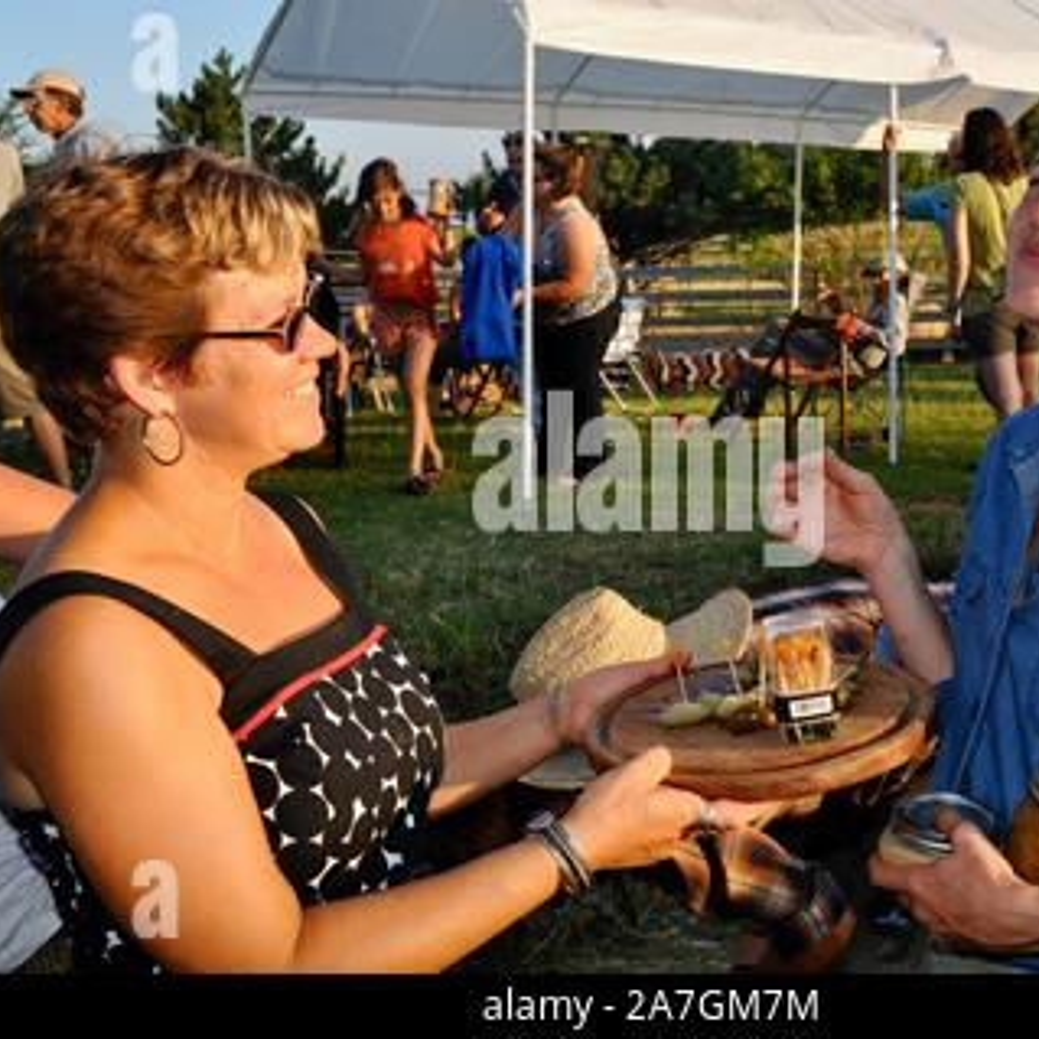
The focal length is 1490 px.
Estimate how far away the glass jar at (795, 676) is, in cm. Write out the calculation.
Edges: (790, 612), (810, 740)
Physical span ≈ 17.3 cm
Span in pixels = sqrt((810 - 790)^2 + (740 - 612)^2) = 130 px
Depth = focal length * physical span / span in pixels = 1490 * 17.3 / 130 = 198.3 cm
